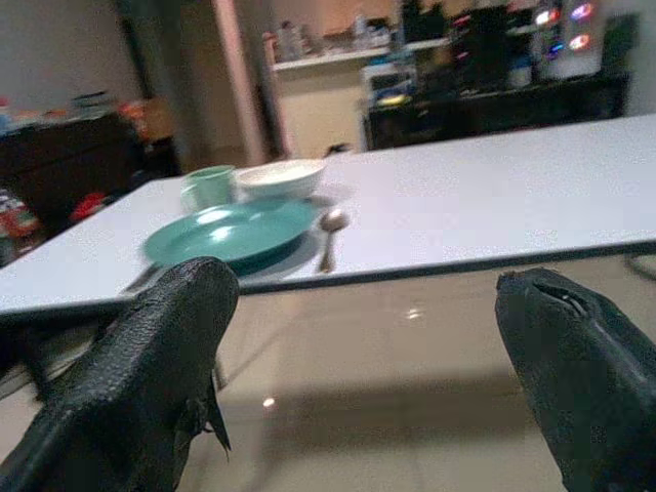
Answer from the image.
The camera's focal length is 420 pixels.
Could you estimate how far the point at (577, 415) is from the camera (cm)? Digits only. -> 7.1
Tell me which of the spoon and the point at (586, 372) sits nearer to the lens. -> point at (586, 372)
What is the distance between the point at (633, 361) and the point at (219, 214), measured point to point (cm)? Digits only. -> 61.8
